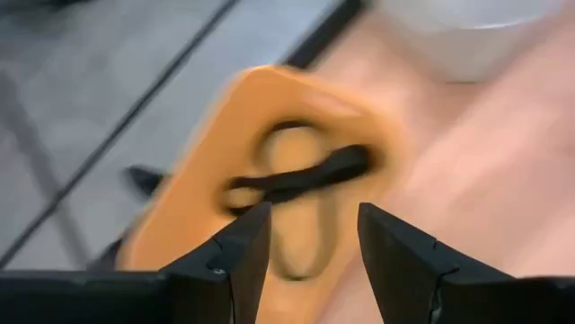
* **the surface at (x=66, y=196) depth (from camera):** 63 in
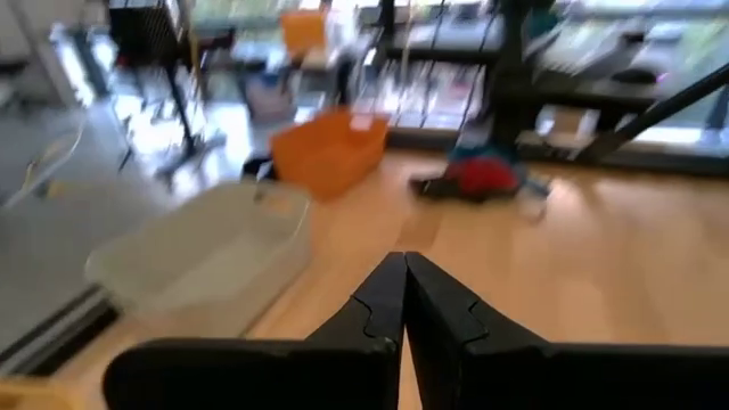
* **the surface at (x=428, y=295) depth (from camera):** 3 in
